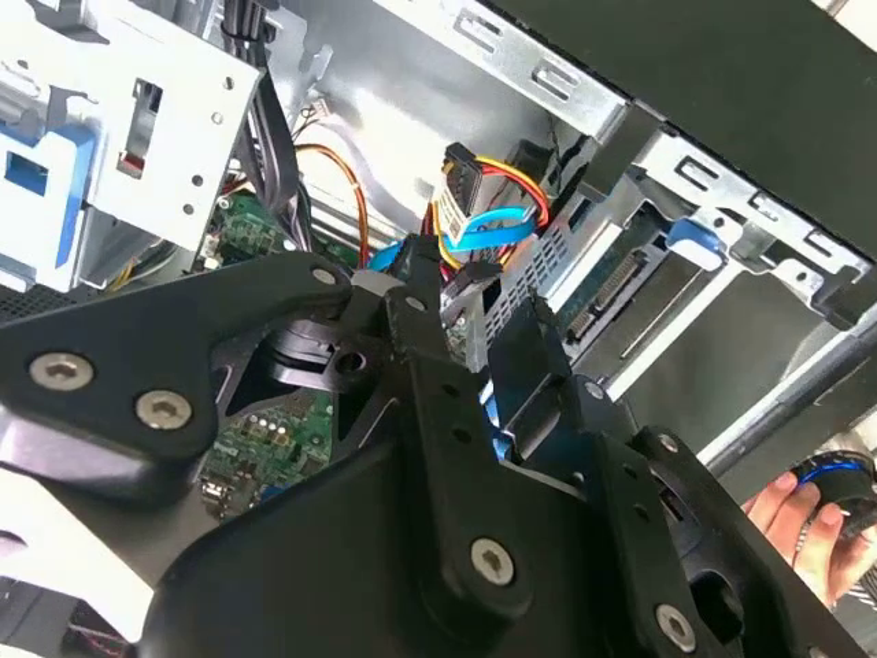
Tell me how long the black connector at column 463, row 178 is, end to end. In cm, please. Answer: About 2.5 cm
What is the distance between the camera and the black connector at column 463, row 178 in cm? Answer: About 19.2 cm
